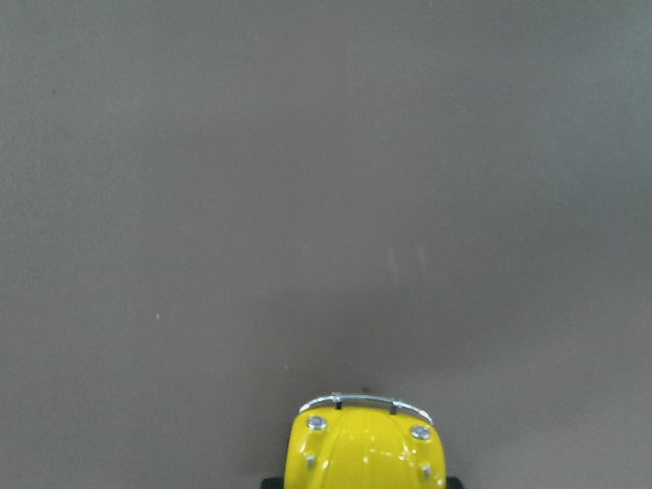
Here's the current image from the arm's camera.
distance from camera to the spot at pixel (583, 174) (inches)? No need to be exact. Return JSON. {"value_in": 8}
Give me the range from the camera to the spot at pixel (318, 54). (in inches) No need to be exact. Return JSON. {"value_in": 8}
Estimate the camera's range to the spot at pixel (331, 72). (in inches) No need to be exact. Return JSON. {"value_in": 8}
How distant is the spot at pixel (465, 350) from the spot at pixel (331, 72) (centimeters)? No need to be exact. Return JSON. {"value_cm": 13}
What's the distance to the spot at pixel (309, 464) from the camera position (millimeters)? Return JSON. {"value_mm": 129}
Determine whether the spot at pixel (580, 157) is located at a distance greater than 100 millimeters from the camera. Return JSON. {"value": true}
